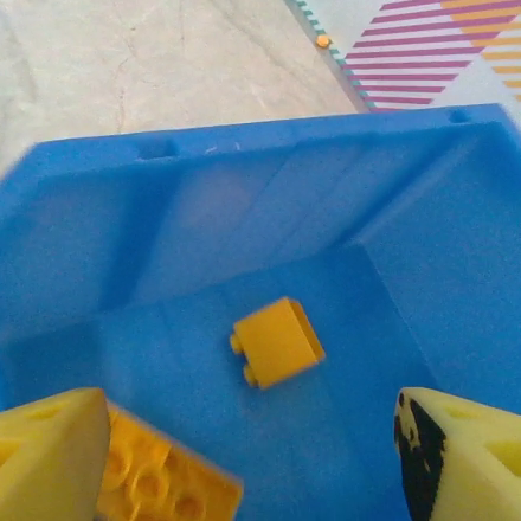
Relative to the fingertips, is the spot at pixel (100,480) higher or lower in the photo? lower
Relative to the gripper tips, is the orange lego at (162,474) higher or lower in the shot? lower
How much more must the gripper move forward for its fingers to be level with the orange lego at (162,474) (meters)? 0.045 meters
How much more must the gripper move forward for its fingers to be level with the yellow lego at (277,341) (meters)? 0.101 meters
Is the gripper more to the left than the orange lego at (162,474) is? no
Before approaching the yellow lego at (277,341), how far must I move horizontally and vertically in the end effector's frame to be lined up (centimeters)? 1.3 centimeters right and 6.3 centimeters down
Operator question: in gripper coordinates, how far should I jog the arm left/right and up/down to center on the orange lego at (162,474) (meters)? 0.032 meters left and 0.078 meters down
